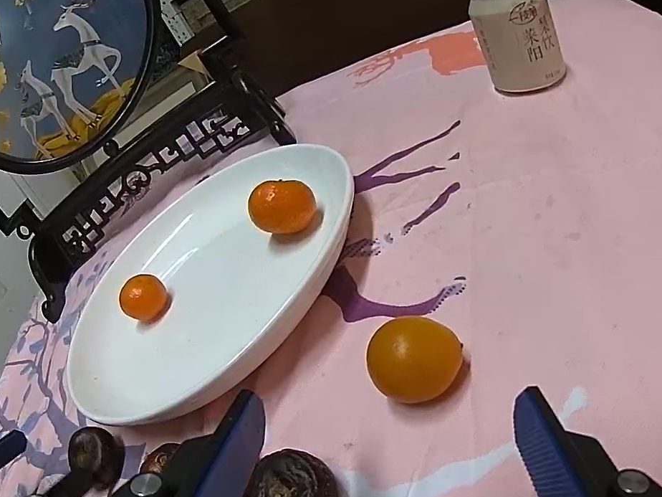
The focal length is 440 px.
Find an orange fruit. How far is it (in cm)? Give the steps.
Location: (412, 356)
Endpoints: (366, 359), (462, 359)
Span in the image = 462 − 366 = 96 px
True span ≈ 3.8 cm
Depth = focal length × true span / span in the image = 440 × 3.8 / 96 = 17.4 cm
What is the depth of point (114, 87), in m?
0.398
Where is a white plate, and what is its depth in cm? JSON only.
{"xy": [241, 287], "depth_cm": 28.6}
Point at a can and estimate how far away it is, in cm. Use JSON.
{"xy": [511, 16], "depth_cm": 27.6}
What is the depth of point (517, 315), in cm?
19.1
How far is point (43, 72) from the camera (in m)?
0.345
